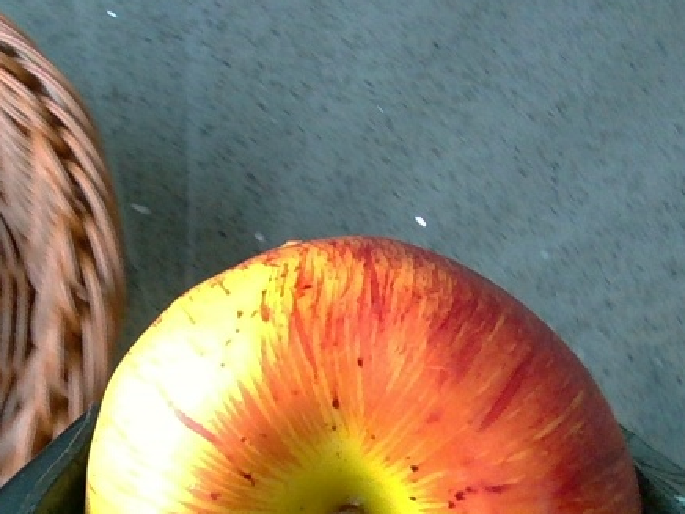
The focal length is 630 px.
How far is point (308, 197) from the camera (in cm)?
26.4
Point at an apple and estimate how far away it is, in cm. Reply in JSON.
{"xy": [355, 459], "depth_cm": 6.8}
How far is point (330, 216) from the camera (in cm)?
26.3
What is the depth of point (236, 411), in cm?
6.7
